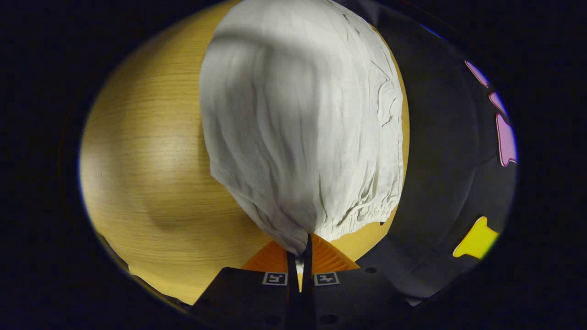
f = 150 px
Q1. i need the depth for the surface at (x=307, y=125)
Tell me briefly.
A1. 12.0 centimetres or so.

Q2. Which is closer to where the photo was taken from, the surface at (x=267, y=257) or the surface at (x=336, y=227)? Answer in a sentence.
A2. The surface at (x=267, y=257) is the nearer one.

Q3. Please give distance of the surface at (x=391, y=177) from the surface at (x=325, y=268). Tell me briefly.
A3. Best guess: 25.7 centimetres.

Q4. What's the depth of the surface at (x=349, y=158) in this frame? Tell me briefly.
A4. Approximately 15.6 centimetres.

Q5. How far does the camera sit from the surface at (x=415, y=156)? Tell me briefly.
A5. Maybe 36.1 centimetres.

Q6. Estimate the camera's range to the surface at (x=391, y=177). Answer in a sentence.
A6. I'd say 24.9 centimetres.

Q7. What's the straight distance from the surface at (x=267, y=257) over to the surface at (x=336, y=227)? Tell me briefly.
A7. About 11.6 centimetres.

